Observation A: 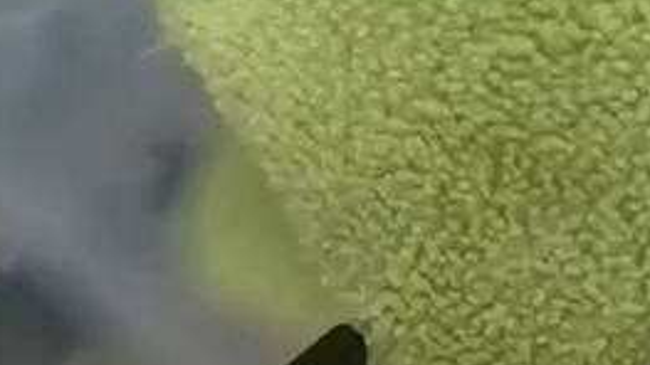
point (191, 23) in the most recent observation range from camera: 10 cm.
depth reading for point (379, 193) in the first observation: 10 cm.
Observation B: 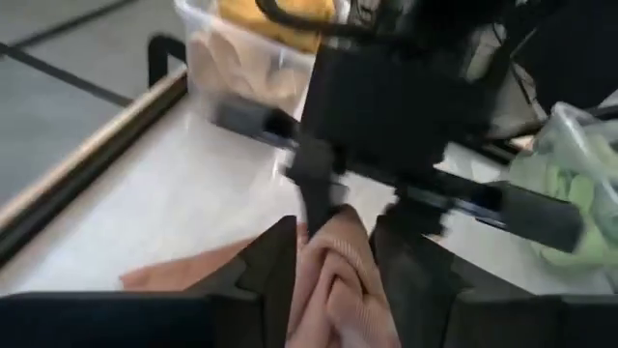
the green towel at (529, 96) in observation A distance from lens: 9 cm.
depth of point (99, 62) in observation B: 175 cm.
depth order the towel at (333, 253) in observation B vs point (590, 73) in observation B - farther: Point (590, 73) in observation B.
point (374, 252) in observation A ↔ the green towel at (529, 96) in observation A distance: 3 cm.
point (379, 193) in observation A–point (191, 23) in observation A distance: 3 cm.
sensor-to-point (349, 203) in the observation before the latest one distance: 10 cm.
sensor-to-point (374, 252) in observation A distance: 10 cm.
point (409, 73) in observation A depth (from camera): 9 cm.
